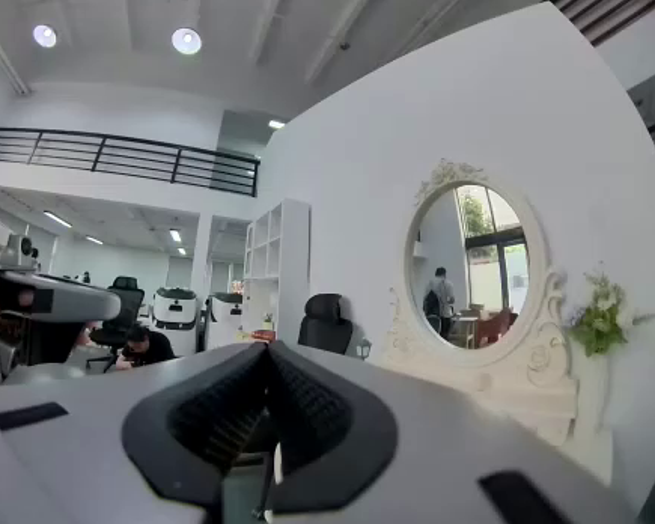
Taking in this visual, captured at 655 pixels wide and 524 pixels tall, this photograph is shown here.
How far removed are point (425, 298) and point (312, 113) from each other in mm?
2053

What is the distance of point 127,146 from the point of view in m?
2.729

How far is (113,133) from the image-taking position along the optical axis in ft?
8.645

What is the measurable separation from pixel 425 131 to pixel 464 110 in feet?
0.650

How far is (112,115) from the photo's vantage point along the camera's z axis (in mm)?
2597

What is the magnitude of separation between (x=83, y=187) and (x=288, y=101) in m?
4.575

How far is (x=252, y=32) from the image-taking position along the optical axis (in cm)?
282.6

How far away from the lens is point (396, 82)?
1038 mm

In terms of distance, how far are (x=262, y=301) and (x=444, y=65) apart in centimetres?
224.7

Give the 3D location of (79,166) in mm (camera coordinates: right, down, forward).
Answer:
(-4220, -1560, 2229)

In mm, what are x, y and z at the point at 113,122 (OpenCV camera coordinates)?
(-4016, -2639, 2623)

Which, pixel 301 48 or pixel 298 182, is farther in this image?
pixel 301 48

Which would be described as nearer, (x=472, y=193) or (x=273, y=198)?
(x=472, y=193)

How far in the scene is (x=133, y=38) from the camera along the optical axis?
2.071 meters

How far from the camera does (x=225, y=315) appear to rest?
2675mm

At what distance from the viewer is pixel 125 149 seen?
2.712 m

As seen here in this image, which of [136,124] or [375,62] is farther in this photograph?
[375,62]
